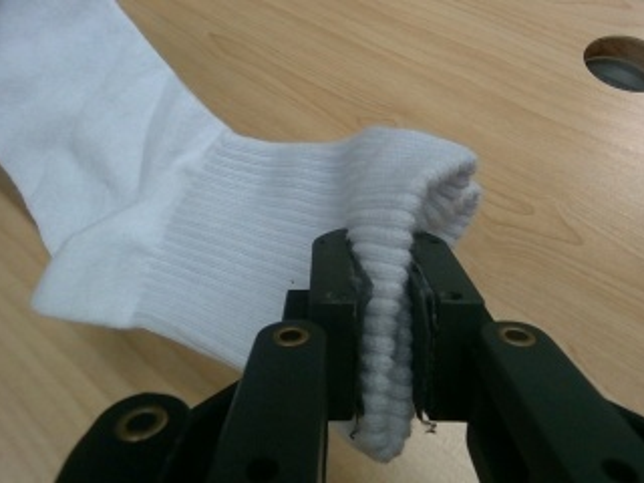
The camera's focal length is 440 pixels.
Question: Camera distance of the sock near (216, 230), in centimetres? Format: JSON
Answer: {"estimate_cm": 13.6}

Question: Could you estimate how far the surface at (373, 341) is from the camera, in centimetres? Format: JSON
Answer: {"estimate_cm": 8.5}

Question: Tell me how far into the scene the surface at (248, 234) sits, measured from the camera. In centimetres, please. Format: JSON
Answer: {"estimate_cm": 13.0}

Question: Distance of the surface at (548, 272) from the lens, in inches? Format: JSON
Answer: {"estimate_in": 7.6}

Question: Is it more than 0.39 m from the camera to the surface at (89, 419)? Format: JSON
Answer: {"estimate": false}

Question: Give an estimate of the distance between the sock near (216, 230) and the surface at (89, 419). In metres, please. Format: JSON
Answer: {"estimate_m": 0.104}

